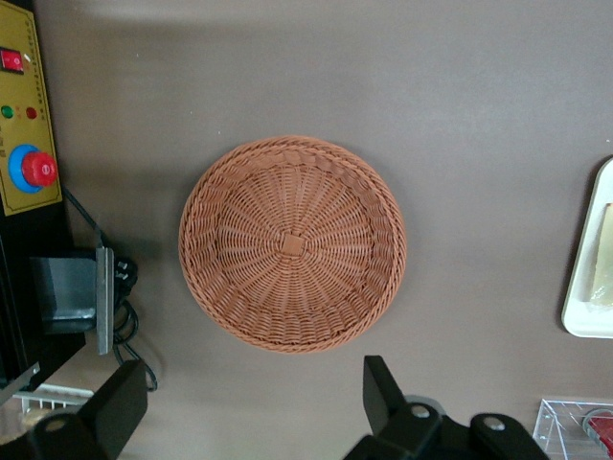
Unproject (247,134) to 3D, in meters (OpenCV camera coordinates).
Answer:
(-0.082, -0.133, 0.492)

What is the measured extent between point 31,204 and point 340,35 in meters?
0.43

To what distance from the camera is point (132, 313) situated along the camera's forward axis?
1.847 ft

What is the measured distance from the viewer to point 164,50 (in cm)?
46.8

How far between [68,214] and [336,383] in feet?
1.57

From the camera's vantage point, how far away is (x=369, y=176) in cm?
44.7

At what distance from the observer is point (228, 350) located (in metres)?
0.59

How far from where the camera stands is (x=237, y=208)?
0.50m

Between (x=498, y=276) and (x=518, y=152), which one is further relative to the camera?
(x=498, y=276)

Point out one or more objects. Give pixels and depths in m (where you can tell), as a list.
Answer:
- sandwich (603, 268)
- tray (585, 287): 0.529 m
- basket (293, 243): 0.513 m

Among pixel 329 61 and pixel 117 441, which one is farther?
pixel 329 61

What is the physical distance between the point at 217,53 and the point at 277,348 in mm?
397

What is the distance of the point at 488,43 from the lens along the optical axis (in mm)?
452

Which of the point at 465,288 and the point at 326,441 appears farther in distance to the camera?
the point at 326,441

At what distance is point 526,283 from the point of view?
536mm

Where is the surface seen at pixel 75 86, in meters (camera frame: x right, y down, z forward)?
(-0.307, -0.194, 0.483)

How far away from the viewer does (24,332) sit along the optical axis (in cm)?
45.0

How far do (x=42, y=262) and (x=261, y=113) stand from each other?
0.34m
